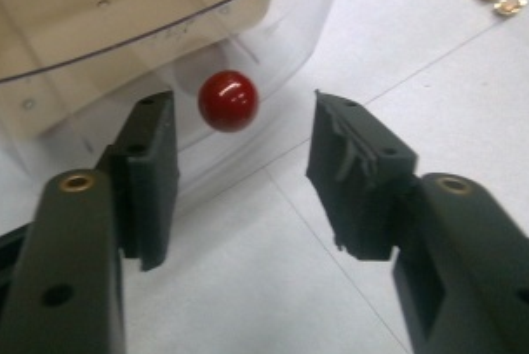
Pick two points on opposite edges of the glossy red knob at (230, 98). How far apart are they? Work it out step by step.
Physical size ~ 2.0 cm
Edge pixels: (207, 122), (249, 80)
Apparent size = sqrt((249 - 207)**2 + (122 - 80)**2) = 59 px
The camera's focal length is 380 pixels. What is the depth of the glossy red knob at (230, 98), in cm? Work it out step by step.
Depth = focal length * physical size / apparent size = 380 * 2.0 / 59 = 12.9 cm
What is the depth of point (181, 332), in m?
0.13
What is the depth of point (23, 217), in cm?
14.5
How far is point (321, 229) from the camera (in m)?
0.15
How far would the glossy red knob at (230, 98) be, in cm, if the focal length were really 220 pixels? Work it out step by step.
Depth = focal length * physical size / apparent size = 220 * 2.0 / 59 = 7.5 cm
